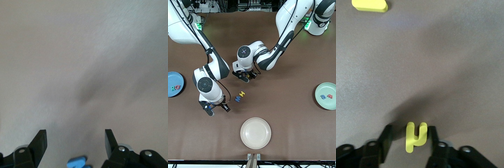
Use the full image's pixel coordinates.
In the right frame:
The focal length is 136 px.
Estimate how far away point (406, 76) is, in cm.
14.3
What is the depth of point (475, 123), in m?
0.152
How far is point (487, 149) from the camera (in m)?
0.158
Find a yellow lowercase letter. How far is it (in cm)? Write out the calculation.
Pixel: (416, 136)
Edge pixels: (405, 137), (427, 137)
Size in the image = 427 - 405 = 22 px
True size ≈ 2.3 cm
Distance = focal length * true size / size in the image = 136 * 2.3 / 22 = 14.2 cm
